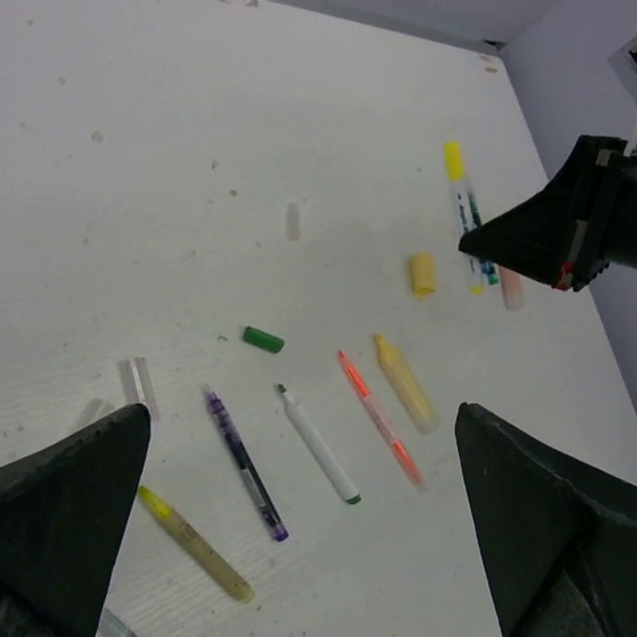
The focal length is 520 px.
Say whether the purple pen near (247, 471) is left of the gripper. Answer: Yes.
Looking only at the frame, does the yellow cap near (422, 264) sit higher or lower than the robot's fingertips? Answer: Higher.
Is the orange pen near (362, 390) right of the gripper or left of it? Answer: Right.
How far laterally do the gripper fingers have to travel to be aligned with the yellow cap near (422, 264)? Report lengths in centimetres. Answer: 9.6 centimetres to the right.
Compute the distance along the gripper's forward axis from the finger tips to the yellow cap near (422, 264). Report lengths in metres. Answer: 0.308 metres.
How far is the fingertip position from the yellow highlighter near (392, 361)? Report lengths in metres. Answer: 0.323 metres.
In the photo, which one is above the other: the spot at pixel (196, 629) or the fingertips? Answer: The fingertips.
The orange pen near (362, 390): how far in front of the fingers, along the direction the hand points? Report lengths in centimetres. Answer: 17.1 centimetres.
